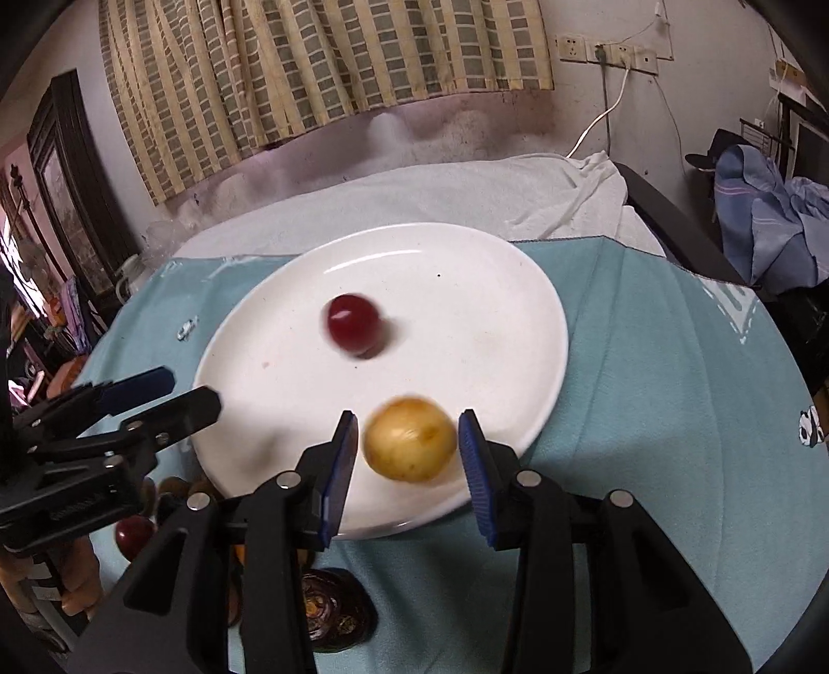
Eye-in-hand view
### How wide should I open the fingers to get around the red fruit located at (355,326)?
3.4 cm

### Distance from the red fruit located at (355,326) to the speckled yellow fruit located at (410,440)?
8.8 cm

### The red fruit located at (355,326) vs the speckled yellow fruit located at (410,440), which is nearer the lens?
the speckled yellow fruit

